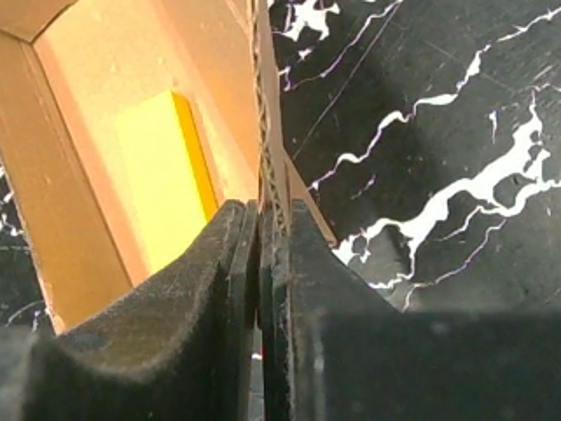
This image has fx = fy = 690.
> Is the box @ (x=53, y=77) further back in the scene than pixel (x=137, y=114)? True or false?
True
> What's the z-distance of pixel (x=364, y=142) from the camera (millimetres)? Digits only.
262
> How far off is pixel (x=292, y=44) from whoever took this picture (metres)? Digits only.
0.280
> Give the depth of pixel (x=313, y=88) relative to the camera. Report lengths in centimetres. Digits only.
27.4
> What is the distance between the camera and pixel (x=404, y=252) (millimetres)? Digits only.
251
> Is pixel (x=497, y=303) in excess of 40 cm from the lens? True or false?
False
